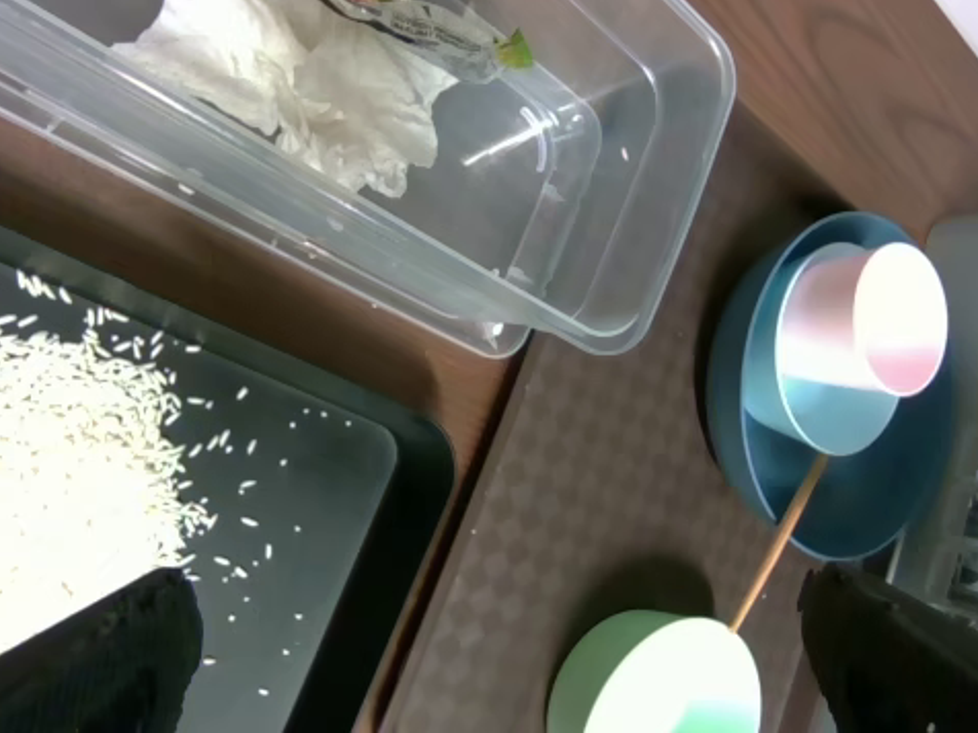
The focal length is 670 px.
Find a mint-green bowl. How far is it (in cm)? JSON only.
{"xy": [658, 672], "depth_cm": 37.3}
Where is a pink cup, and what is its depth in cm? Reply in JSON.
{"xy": [863, 331], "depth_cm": 31.9}
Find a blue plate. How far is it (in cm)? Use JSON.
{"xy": [876, 485], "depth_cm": 42.6}
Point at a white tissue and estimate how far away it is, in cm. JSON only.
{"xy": [296, 68], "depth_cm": 23.7}
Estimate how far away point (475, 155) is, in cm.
31.0
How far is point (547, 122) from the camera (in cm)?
32.4
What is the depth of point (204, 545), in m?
0.26
